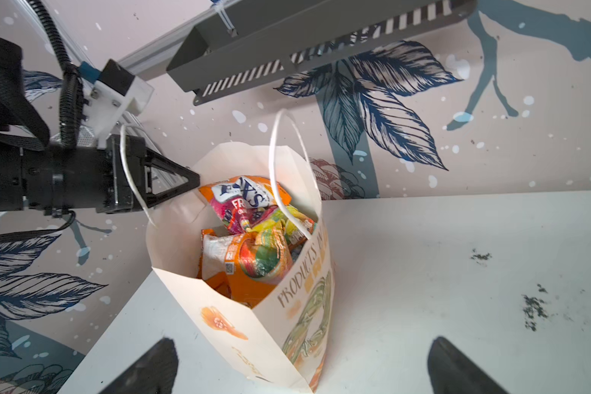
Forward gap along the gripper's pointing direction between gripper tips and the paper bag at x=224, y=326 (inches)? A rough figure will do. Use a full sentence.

The gripper's remaining advance to be level with the paper bag at x=224, y=326 is 4 in.

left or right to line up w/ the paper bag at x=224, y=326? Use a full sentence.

The paper bag at x=224, y=326 lies to the gripper's left.

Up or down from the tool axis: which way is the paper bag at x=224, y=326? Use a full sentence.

For pointing at the paper bag at x=224, y=326, the required vertical shift in the gripper's frame is down.

